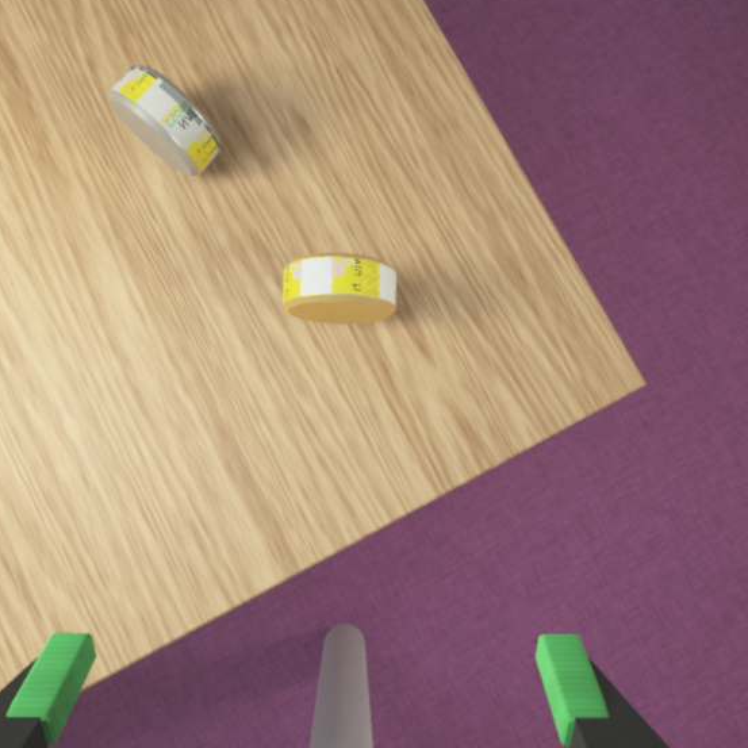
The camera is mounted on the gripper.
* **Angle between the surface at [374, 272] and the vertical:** 54°
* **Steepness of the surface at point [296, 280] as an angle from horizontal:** 46°
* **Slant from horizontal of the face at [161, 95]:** 10°
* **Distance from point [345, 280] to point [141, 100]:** 196 millimeters
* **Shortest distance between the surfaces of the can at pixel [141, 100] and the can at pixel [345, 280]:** 107 millimeters
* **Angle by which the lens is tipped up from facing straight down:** 8°
